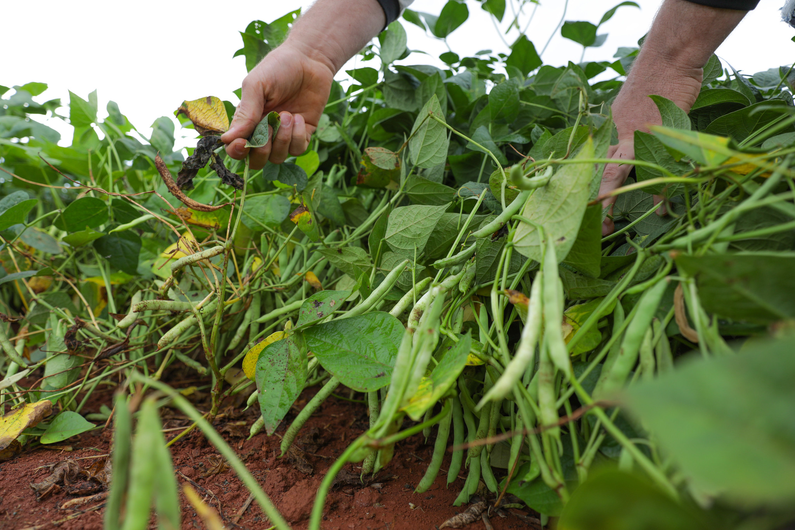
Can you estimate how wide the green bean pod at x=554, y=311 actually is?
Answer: 1.3 centimetres
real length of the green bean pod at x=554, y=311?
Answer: 10.4 centimetres
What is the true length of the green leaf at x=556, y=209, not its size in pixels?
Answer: 11.4 centimetres
